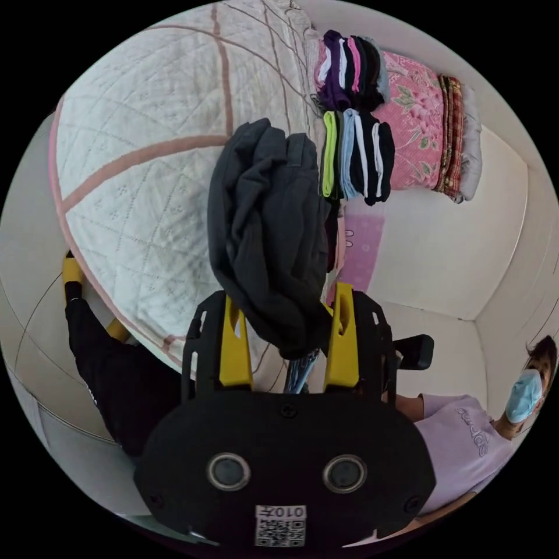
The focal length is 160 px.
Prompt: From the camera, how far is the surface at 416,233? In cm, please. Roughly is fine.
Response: 133 cm.

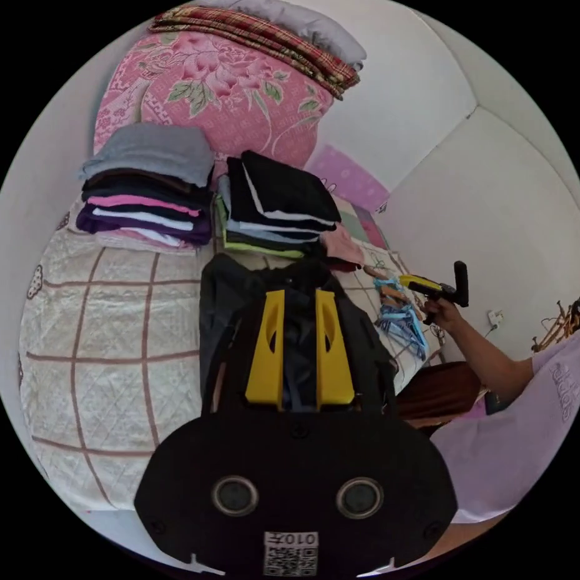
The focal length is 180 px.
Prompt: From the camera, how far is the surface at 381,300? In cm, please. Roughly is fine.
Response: 102 cm.

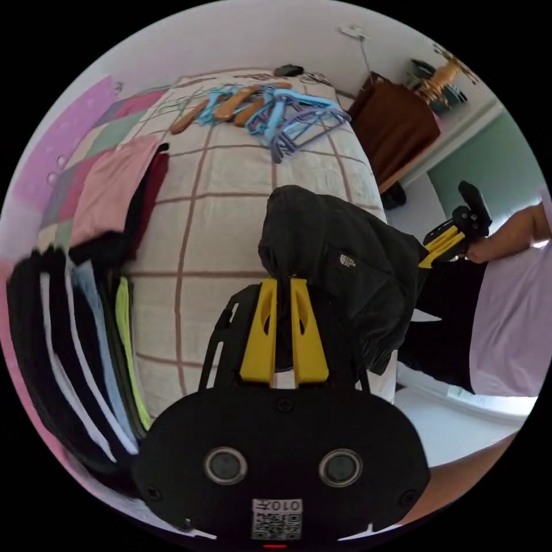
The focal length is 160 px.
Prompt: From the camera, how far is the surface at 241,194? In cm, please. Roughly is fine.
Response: 38 cm.

